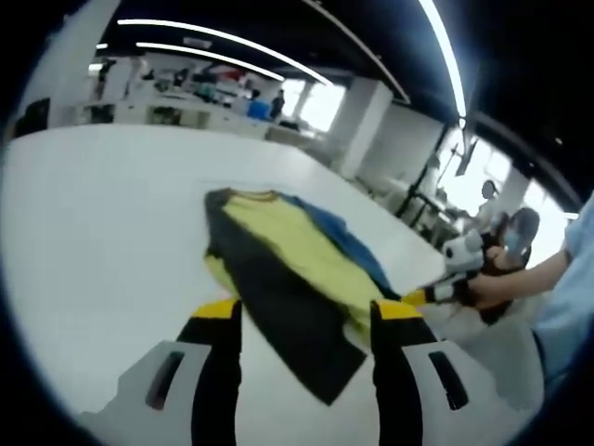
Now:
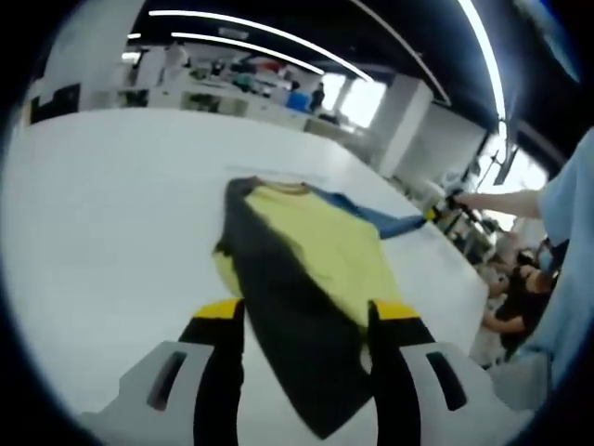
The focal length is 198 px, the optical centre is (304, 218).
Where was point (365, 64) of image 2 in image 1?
[324, 69]
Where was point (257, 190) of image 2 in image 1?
[232, 199]
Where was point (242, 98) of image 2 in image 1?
[204, 109]
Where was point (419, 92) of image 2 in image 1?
[378, 93]
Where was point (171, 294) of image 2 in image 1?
[175, 296]
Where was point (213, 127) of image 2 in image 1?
[183, 142]
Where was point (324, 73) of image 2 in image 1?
[284, 80]
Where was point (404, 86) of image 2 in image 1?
[363, 89]
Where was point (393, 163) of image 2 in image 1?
[355, 164]
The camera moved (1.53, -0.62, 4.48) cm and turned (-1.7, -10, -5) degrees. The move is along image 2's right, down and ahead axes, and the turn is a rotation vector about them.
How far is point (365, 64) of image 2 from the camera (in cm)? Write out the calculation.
In image 1: (324, 69)
Lens distortion: too large to triangulate
Estimated depth ≈ 387.7 cm
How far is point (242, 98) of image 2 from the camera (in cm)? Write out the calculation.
In image 1: (204, 109)
Lens distortion: too large to triangulate
Estimated depth ≈ 190.4 cm
